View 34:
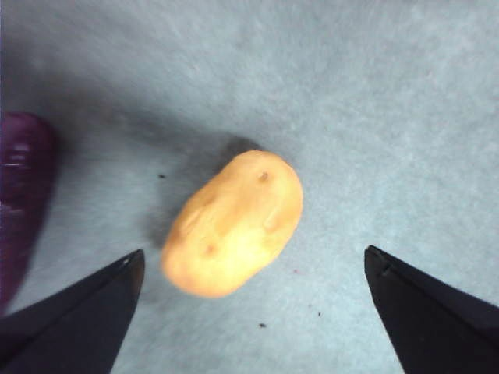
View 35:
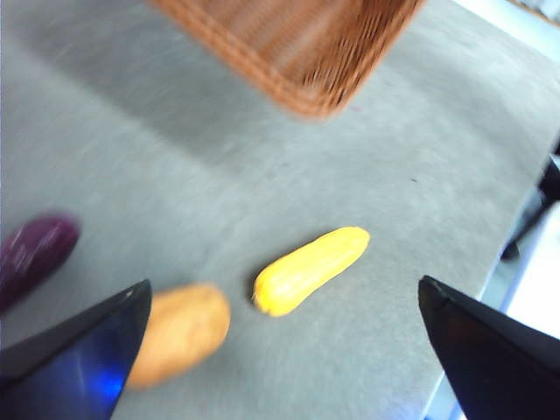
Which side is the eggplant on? left
